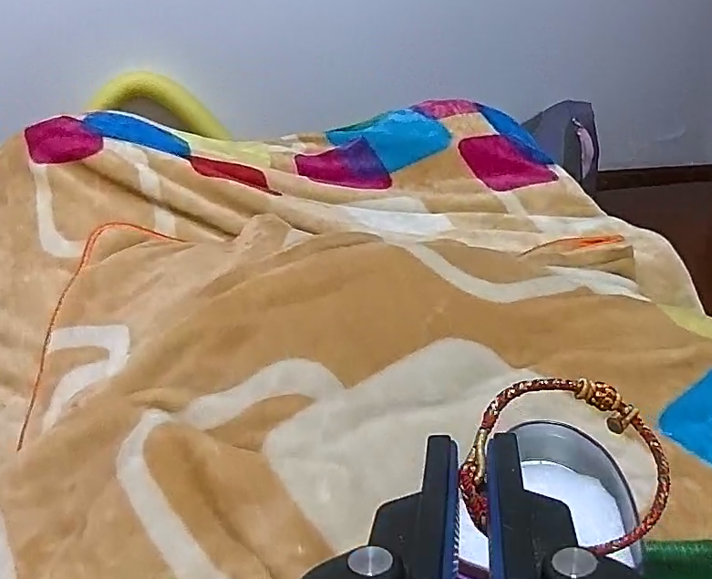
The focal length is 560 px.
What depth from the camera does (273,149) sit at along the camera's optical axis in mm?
777

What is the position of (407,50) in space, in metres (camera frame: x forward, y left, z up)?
(1.388, -0.113, 0.631)

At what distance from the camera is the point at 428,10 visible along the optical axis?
1335 mm

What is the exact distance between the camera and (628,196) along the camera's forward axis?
1829 millimetres

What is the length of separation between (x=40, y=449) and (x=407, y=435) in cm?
24.0

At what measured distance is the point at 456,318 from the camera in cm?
36.2

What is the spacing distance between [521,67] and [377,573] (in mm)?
1640

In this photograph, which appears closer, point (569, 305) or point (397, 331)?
point (397, 331)

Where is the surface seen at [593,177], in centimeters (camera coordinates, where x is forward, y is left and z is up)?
(140.4, -63.5, 31.3)

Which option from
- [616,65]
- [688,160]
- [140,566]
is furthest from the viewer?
[688,160]

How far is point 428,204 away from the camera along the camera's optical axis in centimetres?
68.3

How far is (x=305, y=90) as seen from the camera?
4.549 ft

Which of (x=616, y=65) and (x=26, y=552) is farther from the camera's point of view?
(x=616, y=65)

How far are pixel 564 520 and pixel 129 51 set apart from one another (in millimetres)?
1409

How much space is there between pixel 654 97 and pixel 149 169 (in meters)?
1.721

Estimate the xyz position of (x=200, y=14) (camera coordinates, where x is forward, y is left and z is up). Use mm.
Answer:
(1202, 402, 651)

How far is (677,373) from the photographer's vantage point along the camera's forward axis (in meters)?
0.316

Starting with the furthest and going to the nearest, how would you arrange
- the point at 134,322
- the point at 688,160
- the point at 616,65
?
1. the point at 688,160
2. the point at 616,65
3. the point at 134,322

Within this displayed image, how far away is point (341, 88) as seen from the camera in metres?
1.410

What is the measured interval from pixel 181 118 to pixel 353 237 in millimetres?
1058

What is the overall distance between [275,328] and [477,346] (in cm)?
12.8

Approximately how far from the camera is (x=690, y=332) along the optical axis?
0.349m

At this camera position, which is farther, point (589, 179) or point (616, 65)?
point (616, 65)
